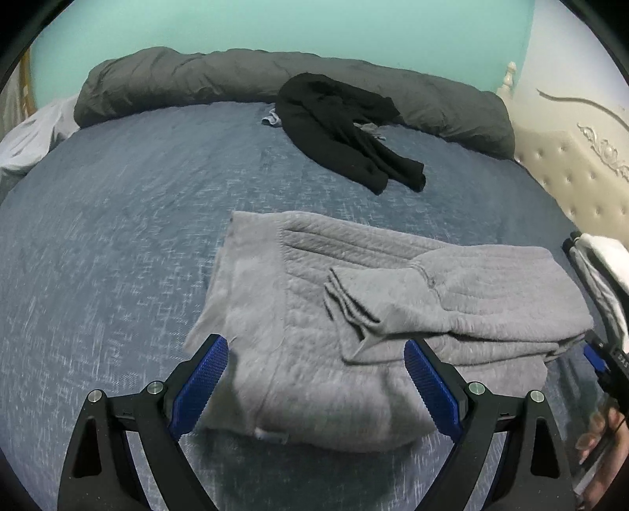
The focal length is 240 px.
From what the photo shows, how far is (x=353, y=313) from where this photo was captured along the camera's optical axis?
0.525ft

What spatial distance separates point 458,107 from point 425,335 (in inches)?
37.42

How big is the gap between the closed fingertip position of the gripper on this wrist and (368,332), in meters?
0.040

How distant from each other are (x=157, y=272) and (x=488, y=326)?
306 mm

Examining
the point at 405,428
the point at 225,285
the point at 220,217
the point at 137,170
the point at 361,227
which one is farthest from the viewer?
the point at 137,170

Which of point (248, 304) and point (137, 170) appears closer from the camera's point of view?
point (248, 304)

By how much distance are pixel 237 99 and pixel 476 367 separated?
2.695 feet

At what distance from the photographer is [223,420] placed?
11.5cm

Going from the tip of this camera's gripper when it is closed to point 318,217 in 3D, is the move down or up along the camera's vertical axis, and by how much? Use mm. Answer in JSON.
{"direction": "up", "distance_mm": 77}

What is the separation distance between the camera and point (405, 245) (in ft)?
0.784

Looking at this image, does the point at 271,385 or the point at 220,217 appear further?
the point at 220,217

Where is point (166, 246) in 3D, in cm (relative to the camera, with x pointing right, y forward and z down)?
(-15.7, 21.9, -2.1)

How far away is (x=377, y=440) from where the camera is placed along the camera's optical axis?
0.392ft

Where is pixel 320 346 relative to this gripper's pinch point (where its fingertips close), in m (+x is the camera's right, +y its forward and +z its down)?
(0.004, 0.020, 0.017)

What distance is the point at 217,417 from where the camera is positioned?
0.114 meters

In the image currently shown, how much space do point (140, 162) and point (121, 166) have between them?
4.9 cm

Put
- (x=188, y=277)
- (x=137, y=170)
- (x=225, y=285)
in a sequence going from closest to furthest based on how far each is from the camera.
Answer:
(x=225, y=285) < (x=188, y=277) < (x=137, y=170)

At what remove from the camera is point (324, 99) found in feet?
1.694

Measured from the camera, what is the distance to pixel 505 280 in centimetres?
22.5

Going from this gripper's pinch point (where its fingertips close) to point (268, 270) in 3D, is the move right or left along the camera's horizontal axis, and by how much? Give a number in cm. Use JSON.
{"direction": "left", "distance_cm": 3.5}

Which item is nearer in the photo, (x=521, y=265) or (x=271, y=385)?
(x=271, y=385)

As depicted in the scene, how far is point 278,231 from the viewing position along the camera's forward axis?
18.8cm

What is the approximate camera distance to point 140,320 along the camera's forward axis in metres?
0.164

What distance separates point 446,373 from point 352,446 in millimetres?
85

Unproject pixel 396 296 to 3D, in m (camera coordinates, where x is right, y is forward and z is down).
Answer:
(0.060, 0.172, 0.022)

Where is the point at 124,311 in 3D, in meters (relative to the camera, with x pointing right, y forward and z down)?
(-0.171, 0.163, 0.040)

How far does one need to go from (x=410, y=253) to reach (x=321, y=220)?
102 millimetres
